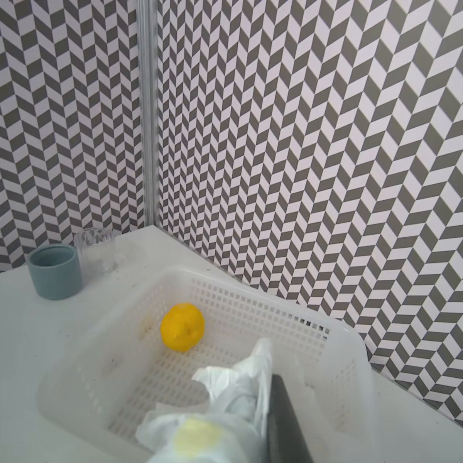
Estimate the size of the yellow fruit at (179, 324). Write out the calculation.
Real span ≈ 7.0 cm
Opposite edges: (167, 313), (198, 342)
Span in pixels = √((198 − 167)² + (342 − 313)²) = 42 px
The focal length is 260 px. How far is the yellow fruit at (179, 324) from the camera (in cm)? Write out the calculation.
Distance = focal length × real span / span in pixels = 260 × 7.0 / 42 = 43.3 cm
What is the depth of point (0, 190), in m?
0.504
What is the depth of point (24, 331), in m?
0.430
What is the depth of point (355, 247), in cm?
44.6
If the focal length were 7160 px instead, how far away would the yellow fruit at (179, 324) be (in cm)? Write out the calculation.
Distance = focal length × real span / span in pixels = 7160 × 7.0 / 42 = 1193.3 cm
